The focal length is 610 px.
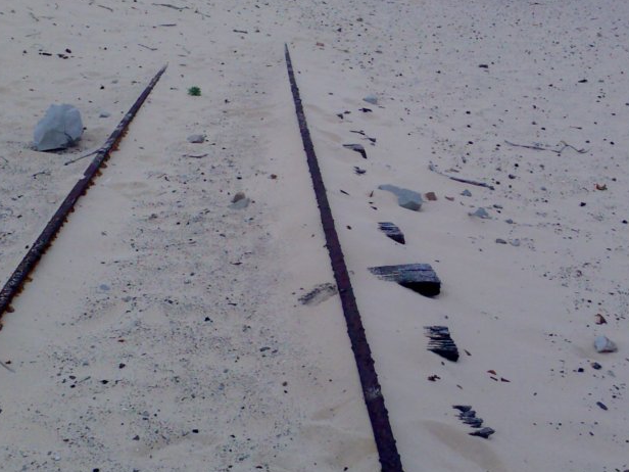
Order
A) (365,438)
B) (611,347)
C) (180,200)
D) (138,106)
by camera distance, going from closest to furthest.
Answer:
1. (365,438)
2. (611,347)
3. (180,200)
4. (138,106)

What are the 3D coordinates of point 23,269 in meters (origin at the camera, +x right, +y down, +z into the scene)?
(-1.61, 0.18, 3.35)

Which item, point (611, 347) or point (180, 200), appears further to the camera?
point (180, 200)

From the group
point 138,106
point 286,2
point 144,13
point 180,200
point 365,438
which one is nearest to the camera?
point 365,438

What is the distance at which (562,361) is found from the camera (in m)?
3.27

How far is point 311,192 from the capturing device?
4.39 m

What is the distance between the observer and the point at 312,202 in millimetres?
4263

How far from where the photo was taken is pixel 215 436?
2.56 m

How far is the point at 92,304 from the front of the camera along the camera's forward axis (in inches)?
132

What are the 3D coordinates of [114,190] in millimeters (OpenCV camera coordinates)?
(-1479, -337, 4489)

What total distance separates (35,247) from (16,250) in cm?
28

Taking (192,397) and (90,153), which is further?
(90,153)

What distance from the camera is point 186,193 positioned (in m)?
4.59

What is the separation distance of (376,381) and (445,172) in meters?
3.30

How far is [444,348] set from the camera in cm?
311

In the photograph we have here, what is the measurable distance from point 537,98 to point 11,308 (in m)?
6.42

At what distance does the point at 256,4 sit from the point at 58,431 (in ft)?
29.9

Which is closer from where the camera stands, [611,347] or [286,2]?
[611,347]

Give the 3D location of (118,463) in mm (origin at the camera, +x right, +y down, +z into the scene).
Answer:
(-771, 896, 2401)

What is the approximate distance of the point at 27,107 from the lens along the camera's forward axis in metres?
5.79

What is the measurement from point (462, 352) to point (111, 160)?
318cm

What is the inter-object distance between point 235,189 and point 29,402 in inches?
93.7

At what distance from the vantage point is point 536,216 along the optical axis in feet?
16.0
